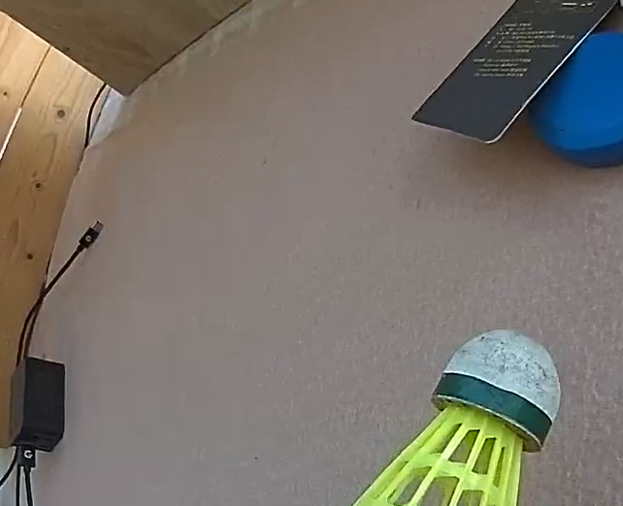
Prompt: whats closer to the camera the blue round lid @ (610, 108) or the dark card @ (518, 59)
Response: The blue round lid is the nearer one.

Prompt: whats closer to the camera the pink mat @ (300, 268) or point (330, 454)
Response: Point (330, 454) is the nearer one.

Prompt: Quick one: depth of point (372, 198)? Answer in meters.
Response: 0.246 m from the camera.

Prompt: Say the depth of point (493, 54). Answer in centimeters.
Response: Roughly 20.7 cm.

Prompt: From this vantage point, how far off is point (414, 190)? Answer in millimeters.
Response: It's 230 mm away.

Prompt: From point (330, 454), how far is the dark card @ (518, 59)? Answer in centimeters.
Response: About 15.8 cm, straight-line.

